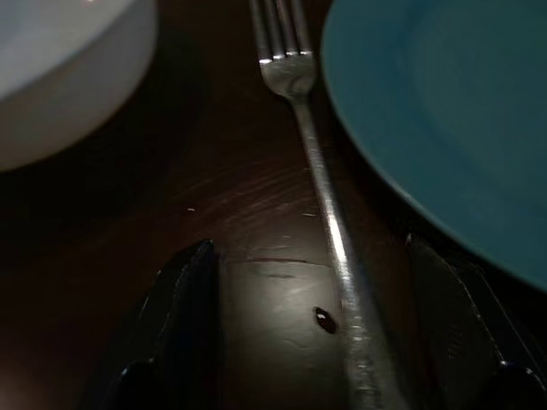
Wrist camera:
Could you check which is nearer to the camera, the spot at pixel x=358, y=94 or the spot at pixel x=192, y=149? Between the spot at pixel x=358, y=94 and the spot at pixel x=192, y=149, the lens is nearest to the spot at pixel x=358, y=94.
is the camera less than 10 inches away from the spot at pixel x=278, y=174
(yes/no) Yes
So how far away from us is the spot at pixel x=430, y=173 in this picture? Looking through the camera, the spot at pixel x=430, y=173 is about 3.9 inches away.
What's the range from the camera to the spot at pixel x=366, y=381? From where the picture was taken, the spot at pixel x=366, y=381 is about 3.5 inches away.
What's the camera's distance to the spot at pixel x=365, y=200? Along the camera's viewing axis, the spot at pixel x=365, y=200 is 4.5 inches out.
Tell me how far into the scene the spot at pixel x=262, y=47 sits, measured from the camera. In this image, the depth of the spot at pixel x=262, y=47 is roughly 5.8 inches.
